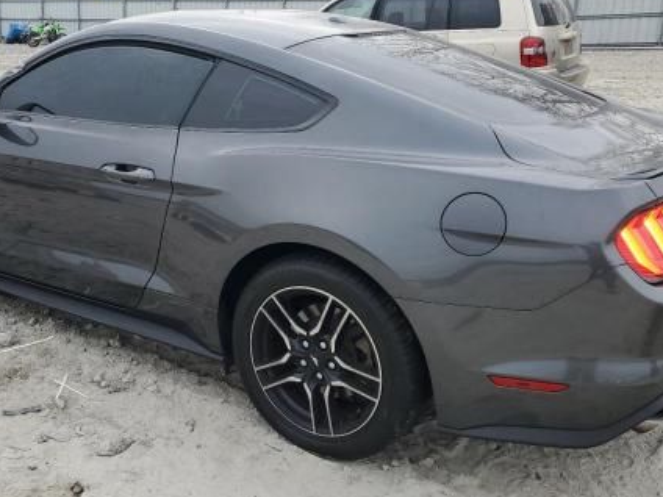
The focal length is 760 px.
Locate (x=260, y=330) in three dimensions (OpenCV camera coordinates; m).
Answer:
(-0.26, 0.29, 2.75)

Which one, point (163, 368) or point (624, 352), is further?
point (163, 368)

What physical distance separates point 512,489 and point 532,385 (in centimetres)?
56

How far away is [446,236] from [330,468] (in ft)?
3.17

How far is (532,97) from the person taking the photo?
2.90m

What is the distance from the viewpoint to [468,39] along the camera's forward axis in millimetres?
8955

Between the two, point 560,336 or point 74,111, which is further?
point 74,111

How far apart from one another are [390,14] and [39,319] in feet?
23.3

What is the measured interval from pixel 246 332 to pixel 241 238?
36 centimetres

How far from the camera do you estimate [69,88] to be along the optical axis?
3318mm

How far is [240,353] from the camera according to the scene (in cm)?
283

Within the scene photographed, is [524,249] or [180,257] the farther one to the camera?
[180,257]

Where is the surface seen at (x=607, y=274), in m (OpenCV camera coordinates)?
(0.75, 0.07, 2.13)

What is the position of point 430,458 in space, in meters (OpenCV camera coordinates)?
(0.36, 0.76, 2.79)

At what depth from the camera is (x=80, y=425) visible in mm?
2931

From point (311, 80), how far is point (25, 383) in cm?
178

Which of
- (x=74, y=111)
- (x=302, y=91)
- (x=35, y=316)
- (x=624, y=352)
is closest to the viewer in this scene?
(x=624, y=352)

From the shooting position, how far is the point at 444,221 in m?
2.30

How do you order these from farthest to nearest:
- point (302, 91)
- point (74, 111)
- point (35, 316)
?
point (35, 316)
point (74, 111)
point (302, 91)

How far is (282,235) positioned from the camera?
8.40 feet

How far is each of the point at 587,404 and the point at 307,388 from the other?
0.95m

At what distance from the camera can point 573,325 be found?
2.19 m

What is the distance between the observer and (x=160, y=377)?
3.31 m
